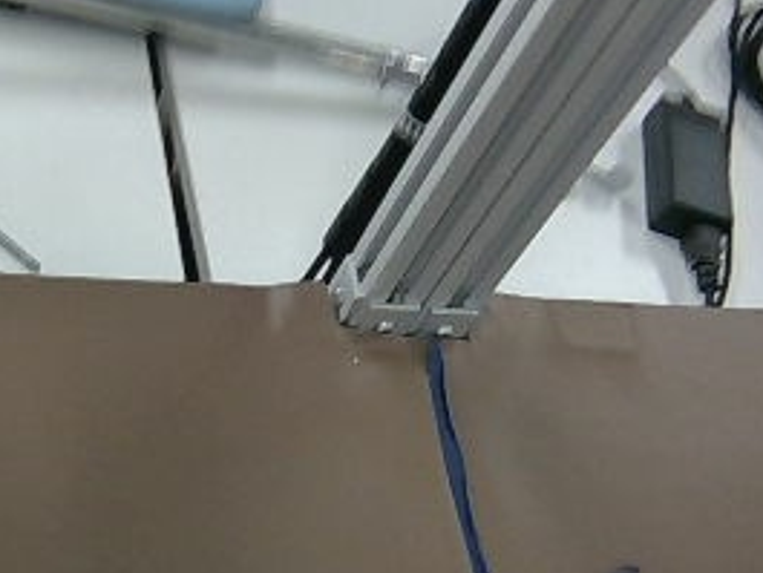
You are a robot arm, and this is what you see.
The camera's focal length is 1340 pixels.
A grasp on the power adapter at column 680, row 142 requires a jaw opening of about 5.0 centimetres.
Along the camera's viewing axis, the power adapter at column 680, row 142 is 85.8 centimetres out.
